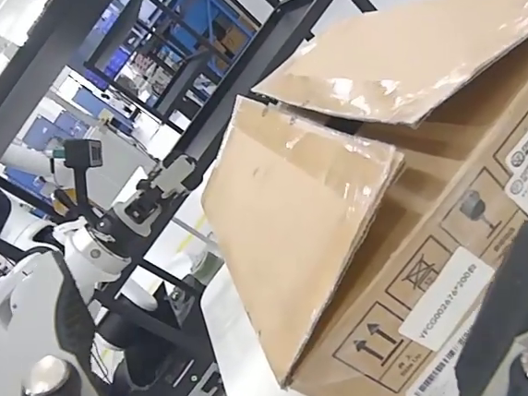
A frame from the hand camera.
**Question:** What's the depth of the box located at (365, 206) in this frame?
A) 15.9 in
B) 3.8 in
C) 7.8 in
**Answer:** C)

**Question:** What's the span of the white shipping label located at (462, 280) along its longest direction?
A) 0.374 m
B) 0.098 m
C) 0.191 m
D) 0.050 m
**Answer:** D)

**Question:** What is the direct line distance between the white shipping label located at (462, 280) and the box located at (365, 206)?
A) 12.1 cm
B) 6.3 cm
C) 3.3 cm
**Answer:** B)

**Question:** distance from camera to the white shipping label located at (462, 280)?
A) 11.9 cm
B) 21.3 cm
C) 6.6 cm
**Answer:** B)

